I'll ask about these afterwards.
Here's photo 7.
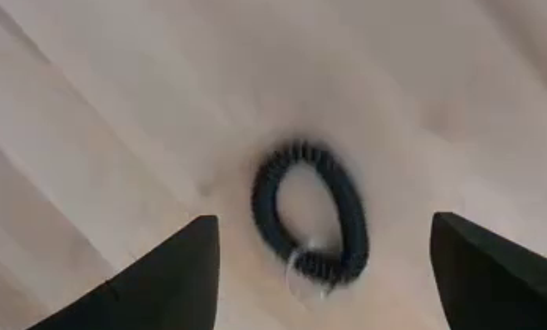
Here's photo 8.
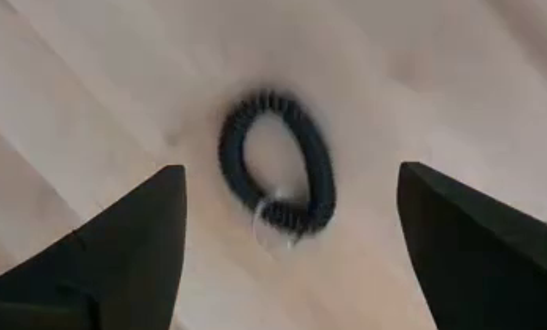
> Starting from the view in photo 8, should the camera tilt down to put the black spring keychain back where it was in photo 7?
no
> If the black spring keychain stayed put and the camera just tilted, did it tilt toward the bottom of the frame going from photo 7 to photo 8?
yes
